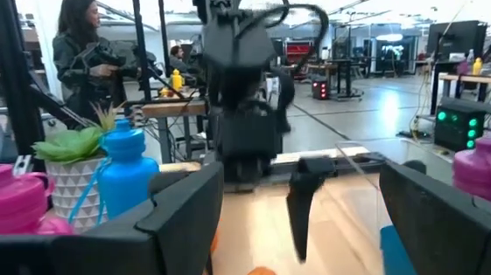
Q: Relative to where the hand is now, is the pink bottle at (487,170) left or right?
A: right
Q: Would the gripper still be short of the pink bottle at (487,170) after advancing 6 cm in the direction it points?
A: Yes.
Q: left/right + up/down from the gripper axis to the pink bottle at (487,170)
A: Right 15.0 cm and down 5.4 cm.
